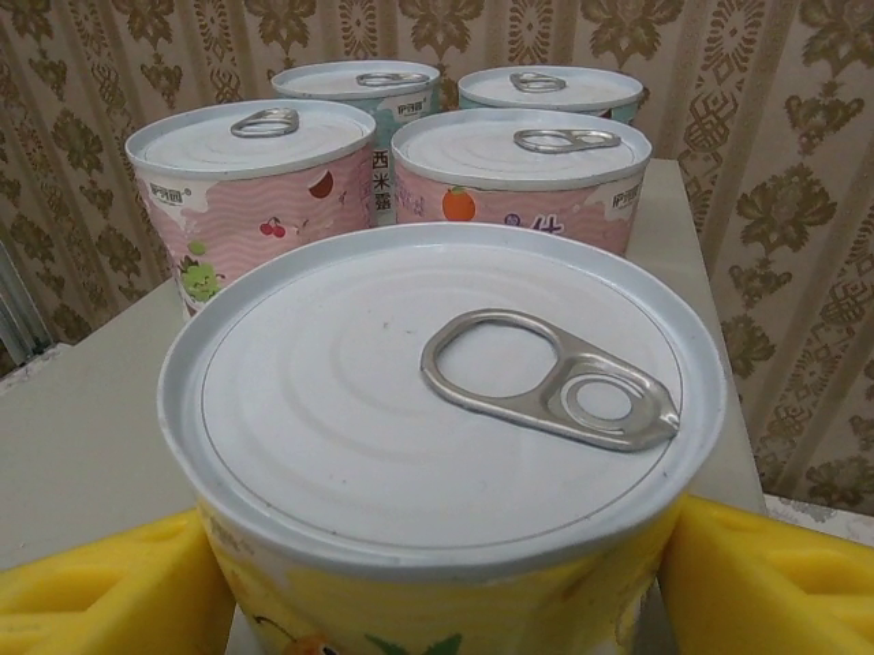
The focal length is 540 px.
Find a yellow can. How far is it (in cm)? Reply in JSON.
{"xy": [441, 430], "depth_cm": 5.8}
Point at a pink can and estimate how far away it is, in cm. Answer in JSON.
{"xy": [560, 173], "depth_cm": 13.3}
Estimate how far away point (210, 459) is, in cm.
5.7
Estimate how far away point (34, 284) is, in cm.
75.1
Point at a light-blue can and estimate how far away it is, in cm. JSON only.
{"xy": [593, 92], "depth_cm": 21.1}
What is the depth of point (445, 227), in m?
0.10
